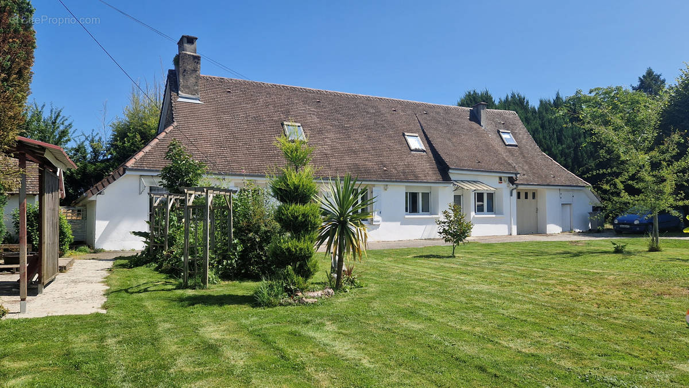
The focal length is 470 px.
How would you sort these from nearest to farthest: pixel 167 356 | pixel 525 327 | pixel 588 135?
pixel 167 356, pixel 525 327, pixel 588 135

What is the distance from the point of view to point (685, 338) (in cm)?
576

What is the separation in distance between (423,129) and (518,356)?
2131 cm

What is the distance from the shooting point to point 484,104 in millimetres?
28625

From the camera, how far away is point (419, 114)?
27.0m

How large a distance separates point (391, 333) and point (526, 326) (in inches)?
73.9

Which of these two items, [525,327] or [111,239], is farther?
[111,239]

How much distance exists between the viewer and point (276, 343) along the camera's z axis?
5.73m

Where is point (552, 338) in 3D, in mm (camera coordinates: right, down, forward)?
(2585, 1797, 5828)

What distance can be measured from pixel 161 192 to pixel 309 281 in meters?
8.14

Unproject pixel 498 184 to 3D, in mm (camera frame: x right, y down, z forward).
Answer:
(8060, -510, 24531)

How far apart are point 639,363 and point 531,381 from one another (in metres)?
1.40

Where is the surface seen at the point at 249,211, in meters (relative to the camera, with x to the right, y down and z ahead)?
(-2.26, 0.41, 11.14)

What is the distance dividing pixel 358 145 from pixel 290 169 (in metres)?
13.9

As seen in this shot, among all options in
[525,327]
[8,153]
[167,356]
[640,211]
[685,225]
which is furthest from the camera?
[685,225]

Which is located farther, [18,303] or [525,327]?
[18,303]

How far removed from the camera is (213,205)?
444 inches

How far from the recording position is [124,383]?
4.51 meters

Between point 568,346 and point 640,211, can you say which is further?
point 640,211

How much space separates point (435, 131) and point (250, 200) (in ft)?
53.8

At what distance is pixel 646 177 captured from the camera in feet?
52.6

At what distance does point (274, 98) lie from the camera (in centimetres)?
2338

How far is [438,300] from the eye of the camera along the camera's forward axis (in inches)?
318
